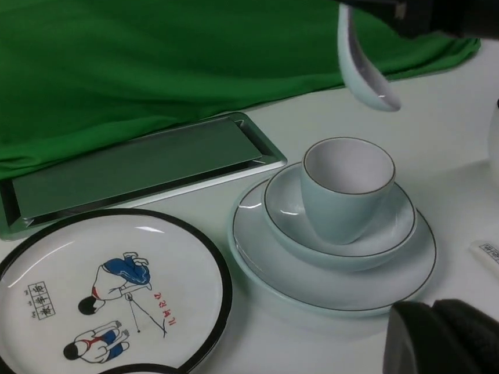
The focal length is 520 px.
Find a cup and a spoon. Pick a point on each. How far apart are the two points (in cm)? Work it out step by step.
Cup: at (349, 172), depth ~ 44.5 cm
Spoon: at (366, 83), depth ~ 27.8 cm
Offset in the image plane ~ 4.7 cm
Depth offset = 44.5 - 27.8 = 16.7 cm
Distance = sqrt(offset in the image plane**2 + depth offset**2) = sqrt(4.7**2 + 16.7**2) = 17.3 cm
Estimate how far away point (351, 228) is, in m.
0.43
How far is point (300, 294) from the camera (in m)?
0.42
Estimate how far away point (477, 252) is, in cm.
47.1
